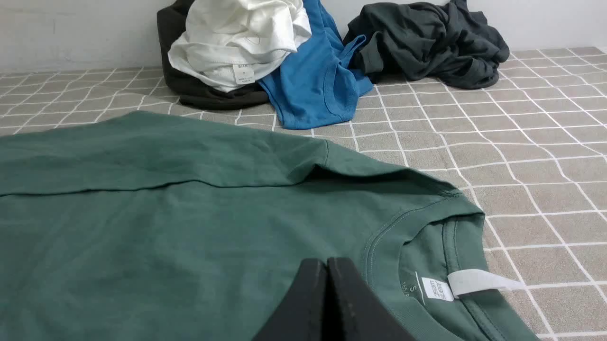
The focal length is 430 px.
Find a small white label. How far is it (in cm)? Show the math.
Pixel: (437, 289)
Opposite edges: (424, 287), (451, 291)
Span in the image = √((451 - 424)² + (291 - 287)²) = 27 px
Physical span ≈ 1.8 cm
Distance from the camera = focal length · physical span / span in the image = 430 · 1.8 / 27 = 28.7 cm
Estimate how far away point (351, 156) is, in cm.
42.0
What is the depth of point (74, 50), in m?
0.731
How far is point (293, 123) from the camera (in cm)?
52.4
